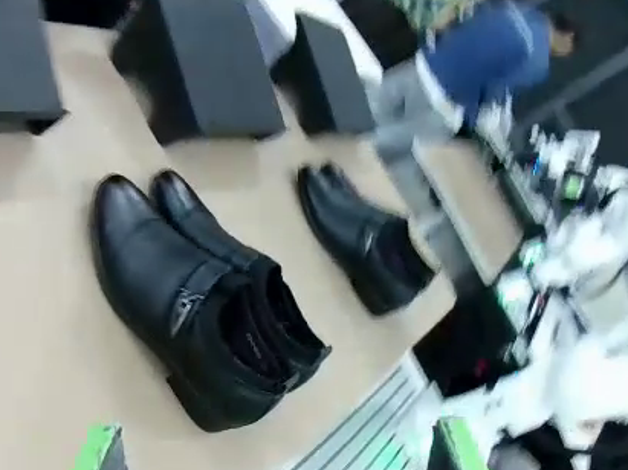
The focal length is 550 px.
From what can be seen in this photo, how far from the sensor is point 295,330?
0.530 metres

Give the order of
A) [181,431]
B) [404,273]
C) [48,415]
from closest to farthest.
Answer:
[48,415] < [181,431] < [404,273]

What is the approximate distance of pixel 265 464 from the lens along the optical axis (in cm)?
52.5

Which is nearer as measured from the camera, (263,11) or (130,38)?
(130,38)

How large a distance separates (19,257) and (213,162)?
34.4 cm

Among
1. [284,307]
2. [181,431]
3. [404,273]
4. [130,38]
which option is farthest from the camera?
[404,273]

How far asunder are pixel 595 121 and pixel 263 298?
426.7 centimetres

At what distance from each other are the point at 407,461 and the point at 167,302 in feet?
2.415

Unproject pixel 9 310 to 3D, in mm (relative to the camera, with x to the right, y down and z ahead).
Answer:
(-241, 57, 392)

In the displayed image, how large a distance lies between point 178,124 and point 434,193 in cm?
161.4

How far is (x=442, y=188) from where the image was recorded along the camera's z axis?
2.031m

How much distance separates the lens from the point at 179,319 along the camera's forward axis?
1.490 feet

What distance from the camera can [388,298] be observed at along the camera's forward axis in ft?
2.736

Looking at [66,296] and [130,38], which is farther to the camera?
[130,38]

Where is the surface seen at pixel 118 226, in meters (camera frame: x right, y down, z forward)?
(-0.179, -0.010, 0.489)

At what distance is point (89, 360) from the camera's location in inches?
16.90

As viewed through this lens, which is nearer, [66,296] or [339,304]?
[66,296]

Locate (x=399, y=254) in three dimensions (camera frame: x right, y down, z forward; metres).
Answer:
(0.135, 0.029, 0.865)

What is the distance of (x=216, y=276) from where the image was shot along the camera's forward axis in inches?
18.67

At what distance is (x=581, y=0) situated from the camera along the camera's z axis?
372.6 cm

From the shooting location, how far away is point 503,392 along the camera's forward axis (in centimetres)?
100.1

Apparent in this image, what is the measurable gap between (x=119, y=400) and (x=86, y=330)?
67 mm

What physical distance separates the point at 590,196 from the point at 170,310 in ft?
3.178
